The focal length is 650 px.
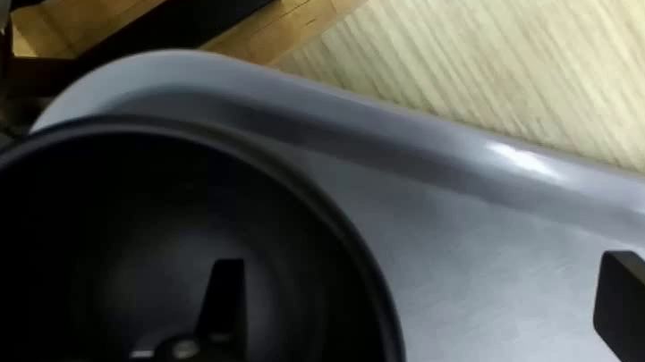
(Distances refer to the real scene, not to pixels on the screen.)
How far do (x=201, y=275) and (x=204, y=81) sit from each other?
60mm

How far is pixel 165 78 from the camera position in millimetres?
186

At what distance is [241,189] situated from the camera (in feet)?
0.612

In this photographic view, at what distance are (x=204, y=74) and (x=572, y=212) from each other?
11.4 cm

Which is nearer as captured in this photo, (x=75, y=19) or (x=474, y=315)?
(x=474, y=315)

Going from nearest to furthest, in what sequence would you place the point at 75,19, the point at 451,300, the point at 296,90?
1. the point at 296,90
2. the point at 451,300
3. the point at 75,19

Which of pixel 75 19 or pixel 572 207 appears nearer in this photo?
pixel 572 207

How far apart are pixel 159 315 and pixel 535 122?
0.422ft

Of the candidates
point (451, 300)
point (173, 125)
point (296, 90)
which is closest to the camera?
point (173, 125)

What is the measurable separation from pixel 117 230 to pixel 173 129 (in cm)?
6.6

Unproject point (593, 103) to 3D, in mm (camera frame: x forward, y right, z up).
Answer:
(195, 79, 23)

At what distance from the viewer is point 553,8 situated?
192 mm

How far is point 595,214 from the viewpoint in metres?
0.190

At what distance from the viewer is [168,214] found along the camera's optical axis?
7.62 inches

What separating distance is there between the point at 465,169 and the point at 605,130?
0.149ft

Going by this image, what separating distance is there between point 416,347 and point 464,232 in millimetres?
40

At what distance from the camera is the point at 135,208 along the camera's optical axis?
19.0 centimetres

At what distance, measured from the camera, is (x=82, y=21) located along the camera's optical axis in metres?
0.951

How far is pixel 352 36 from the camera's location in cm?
19.7

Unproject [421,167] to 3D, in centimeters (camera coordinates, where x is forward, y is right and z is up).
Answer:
(19.4, 2.9, 0.4)

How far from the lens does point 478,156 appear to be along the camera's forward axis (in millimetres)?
182

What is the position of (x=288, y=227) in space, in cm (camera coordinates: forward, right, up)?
(18.8, -1.0, -1.3)
